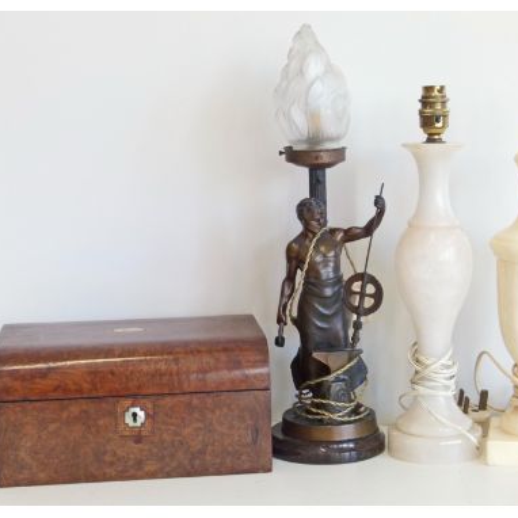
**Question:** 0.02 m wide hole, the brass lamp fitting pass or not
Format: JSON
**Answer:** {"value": false}

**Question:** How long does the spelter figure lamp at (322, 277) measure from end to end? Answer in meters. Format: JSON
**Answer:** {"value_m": 0.46}

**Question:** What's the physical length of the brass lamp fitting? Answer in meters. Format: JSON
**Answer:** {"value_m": 0.06}

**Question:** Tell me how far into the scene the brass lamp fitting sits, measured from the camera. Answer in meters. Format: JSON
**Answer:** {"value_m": 2.04}

